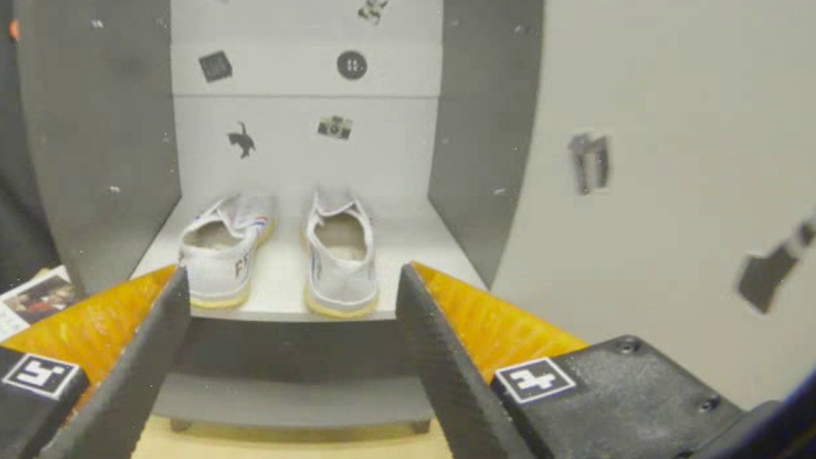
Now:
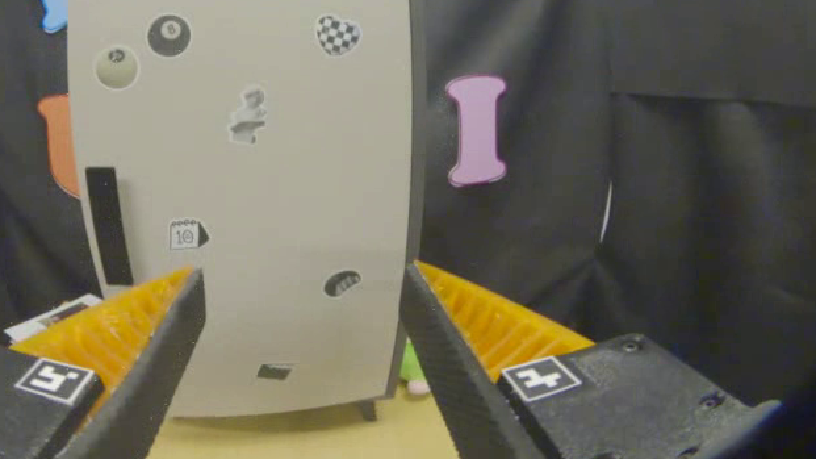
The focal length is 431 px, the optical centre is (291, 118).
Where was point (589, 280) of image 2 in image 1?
hidden
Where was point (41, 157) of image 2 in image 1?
[12, 91]
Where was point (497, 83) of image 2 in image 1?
hidden
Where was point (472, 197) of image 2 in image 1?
hidden
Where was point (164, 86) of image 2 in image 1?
moved
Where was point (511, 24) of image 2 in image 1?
out of view
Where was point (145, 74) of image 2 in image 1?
moved
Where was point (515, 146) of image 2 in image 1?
hidden
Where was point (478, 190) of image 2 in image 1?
hidden
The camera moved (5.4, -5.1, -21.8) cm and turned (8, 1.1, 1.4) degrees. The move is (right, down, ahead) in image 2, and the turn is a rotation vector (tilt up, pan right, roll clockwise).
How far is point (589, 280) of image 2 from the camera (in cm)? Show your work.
In image 1: hidden, so can't triangulate
Estimated depth ≈ 101.3 cm
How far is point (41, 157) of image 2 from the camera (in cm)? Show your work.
In image 1: (12, 91)
Lens distortion: too large to triangulate
Estimated depth ≈ 96.8 cm
